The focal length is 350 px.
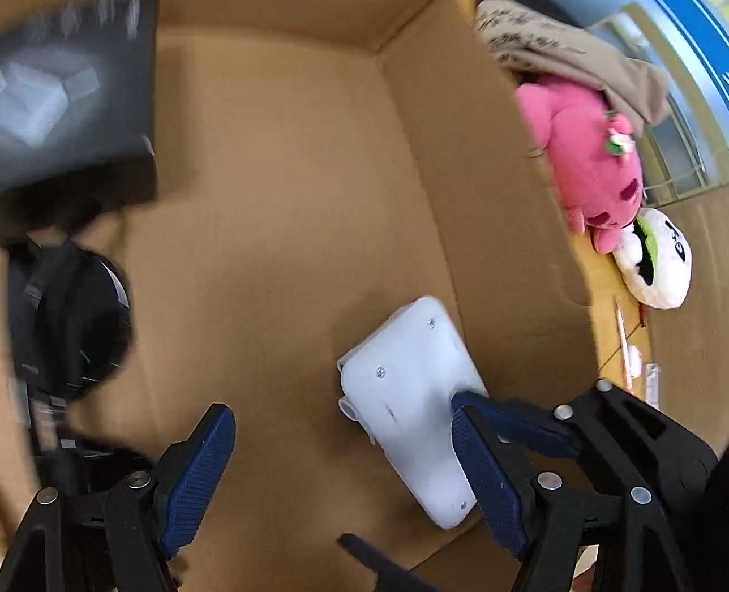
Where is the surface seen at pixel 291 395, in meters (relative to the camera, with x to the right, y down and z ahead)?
(-0.031, 0.042, 0.141)

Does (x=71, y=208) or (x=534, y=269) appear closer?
(x=71, y=208)

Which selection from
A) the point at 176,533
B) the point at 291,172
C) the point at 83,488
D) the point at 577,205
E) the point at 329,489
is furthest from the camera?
the point at 577,205

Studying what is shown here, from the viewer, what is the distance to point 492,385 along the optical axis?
0.19 m

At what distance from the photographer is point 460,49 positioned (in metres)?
0.16

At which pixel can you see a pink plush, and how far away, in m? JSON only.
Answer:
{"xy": [591, 157], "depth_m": 0.273}

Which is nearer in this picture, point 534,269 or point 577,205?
point 534,269

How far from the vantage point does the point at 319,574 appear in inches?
5.03

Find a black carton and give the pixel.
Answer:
(43,111)

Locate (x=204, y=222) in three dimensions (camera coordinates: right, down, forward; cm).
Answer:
(-6.7, -3.2, 13.4)

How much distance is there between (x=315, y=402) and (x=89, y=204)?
124 millimetres

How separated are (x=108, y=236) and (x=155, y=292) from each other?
0.105ft

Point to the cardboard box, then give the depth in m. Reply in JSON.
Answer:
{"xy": [292, 195], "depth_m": 0.159}

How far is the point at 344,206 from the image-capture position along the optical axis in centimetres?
17.4

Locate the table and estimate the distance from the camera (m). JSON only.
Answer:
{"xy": [632, 329], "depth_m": 0.439}

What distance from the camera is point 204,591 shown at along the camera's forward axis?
0.10m

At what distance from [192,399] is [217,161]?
0.10 meters

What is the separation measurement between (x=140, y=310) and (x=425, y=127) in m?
0.19

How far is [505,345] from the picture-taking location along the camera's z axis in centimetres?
17.7

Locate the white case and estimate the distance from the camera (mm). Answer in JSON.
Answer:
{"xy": [415, 407], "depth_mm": 133}

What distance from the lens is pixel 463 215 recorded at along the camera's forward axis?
0.621ft

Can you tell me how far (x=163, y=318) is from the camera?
0.389 feet
